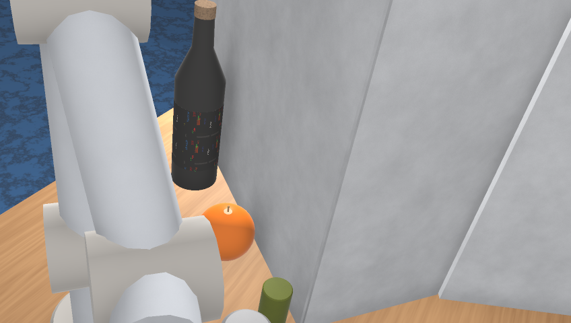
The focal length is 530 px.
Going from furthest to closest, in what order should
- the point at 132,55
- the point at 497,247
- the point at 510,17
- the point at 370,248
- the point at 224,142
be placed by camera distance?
the point at 224,142, the point at 497,247, the point at 370,248, the point at 510,17, the point at 132,55

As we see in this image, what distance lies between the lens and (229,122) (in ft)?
2.794

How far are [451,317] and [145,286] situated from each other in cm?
50.2

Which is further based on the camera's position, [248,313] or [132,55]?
[248,313]

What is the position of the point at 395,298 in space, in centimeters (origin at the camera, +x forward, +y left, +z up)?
(73.3, -15.1, -18.8)

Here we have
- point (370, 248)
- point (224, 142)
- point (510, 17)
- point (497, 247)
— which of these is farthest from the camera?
point (224, 142)

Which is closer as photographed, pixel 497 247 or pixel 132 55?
pixel 132 55

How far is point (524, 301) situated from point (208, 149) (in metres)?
0.517

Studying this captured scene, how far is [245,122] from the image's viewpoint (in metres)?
0.785

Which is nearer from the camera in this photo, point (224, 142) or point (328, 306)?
point (328, 306)

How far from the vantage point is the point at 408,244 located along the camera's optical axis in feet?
2.179

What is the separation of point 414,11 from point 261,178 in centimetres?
36.3

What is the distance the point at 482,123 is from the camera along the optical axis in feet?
1.894

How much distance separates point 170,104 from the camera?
2506 millimetres

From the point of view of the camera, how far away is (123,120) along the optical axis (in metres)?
0.402

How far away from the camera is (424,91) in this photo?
20.20 inches

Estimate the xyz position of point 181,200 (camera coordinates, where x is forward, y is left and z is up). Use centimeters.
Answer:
(85.2, 16.6, -6.3)

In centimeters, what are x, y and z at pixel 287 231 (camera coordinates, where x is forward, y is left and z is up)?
(68.7, -0.2, -9.0)

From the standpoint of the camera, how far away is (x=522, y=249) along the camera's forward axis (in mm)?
703

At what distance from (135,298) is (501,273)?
1.755ft

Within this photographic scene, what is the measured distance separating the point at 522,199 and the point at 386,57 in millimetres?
306

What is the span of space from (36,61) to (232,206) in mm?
2287

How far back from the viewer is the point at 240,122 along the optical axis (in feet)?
2.638
